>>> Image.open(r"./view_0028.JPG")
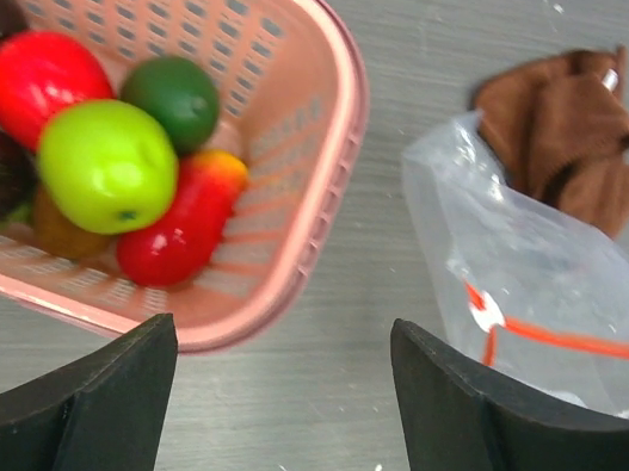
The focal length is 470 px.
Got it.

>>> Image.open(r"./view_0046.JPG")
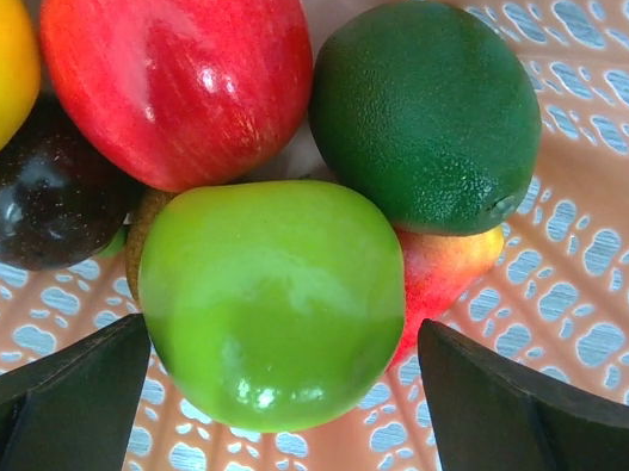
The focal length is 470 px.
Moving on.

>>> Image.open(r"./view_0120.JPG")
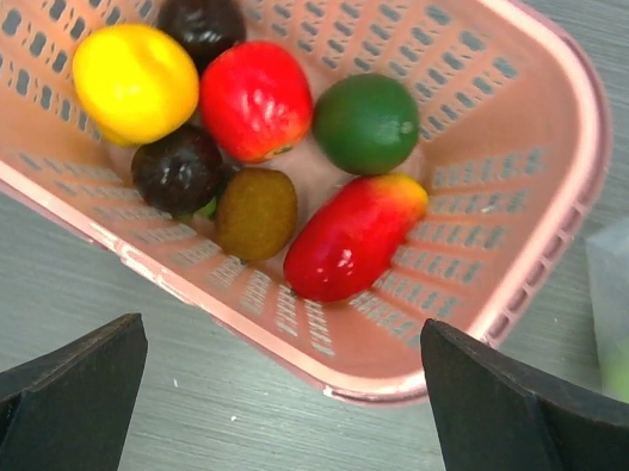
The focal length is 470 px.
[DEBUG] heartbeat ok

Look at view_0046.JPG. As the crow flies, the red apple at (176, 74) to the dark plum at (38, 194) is 63 mm.
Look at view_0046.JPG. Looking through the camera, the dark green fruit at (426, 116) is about 133 mm away.
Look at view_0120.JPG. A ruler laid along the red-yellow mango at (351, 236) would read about 111 mm.
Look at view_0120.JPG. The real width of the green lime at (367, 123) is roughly 67 mm.
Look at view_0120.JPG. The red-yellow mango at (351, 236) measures 63 mm across.
